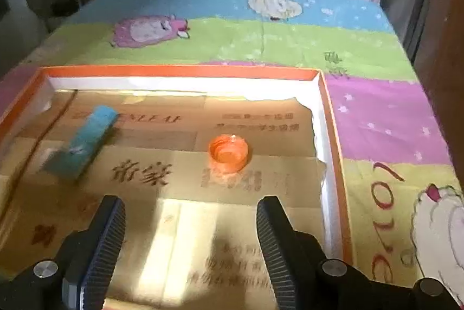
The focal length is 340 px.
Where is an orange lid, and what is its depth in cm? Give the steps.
Pixel: (227, 150)
Opposite edges: (209, 154), (249, 154)
Span in pixels = 249 - 209 = 40 px
Real span: about 3.1 cm
Distance = focal length * real span / span in pixels = 340 * 3.1 / 40 = 26.4 cm
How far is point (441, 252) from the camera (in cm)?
18.0
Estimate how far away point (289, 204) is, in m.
0.229
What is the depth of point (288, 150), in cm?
26.6
